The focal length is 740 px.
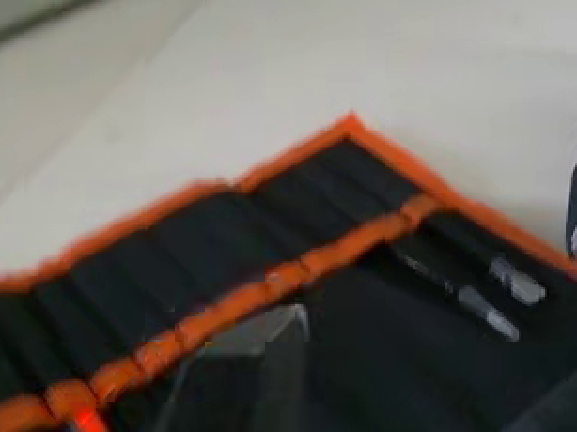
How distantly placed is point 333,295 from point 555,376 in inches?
3.16

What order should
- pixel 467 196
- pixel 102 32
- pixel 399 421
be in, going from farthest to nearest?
pixel 102 32
pixel 467 196
pixel 399 421

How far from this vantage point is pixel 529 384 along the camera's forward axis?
0.22 meters

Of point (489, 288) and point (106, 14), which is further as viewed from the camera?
point (106, 14)

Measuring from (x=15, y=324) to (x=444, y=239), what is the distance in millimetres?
156

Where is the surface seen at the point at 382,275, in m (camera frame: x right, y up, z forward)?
(0.034, -0.021, 0.265)

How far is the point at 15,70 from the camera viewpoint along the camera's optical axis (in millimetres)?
437

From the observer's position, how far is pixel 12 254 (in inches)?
11.74

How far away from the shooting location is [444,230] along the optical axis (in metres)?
0.28

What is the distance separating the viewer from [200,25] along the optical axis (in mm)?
464

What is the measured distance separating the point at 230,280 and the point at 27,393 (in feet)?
0.24

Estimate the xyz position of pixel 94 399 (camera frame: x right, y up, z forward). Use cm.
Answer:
(-5.9, -5.7, 23.7)

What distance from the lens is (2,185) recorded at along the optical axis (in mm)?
346

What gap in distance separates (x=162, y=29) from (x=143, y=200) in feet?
0.61

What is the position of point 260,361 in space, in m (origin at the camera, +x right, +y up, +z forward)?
(-0.003, -0.015, 0.074)

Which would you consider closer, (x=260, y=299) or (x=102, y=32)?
(x=260, y=299)

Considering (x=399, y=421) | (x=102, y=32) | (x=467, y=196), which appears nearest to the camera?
(x=399, y=421)

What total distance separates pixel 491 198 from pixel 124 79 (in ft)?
0.71

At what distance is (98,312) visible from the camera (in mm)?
268

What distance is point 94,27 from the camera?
0.48 m

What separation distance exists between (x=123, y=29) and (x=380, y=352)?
1.022 feet

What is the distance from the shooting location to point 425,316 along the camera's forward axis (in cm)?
24.8

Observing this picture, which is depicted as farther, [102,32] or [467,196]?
[102,32]
